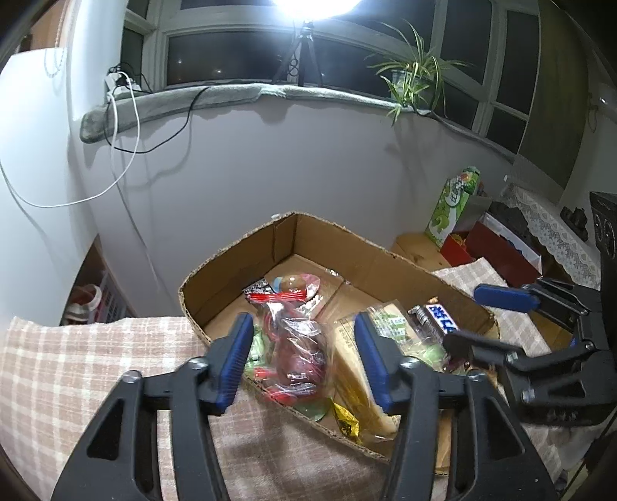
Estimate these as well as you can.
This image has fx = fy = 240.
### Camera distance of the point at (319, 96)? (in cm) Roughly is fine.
That's 43 centimetres.

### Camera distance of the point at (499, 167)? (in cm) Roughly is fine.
That's 72 centimetres.

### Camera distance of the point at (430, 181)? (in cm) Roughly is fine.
That's 68 centimetres.

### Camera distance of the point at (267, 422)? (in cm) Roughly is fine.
That's 15 centimetres.

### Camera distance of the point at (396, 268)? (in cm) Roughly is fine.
That's 23 centimetres.

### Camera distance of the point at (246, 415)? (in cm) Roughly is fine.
That's 15 centimetres.

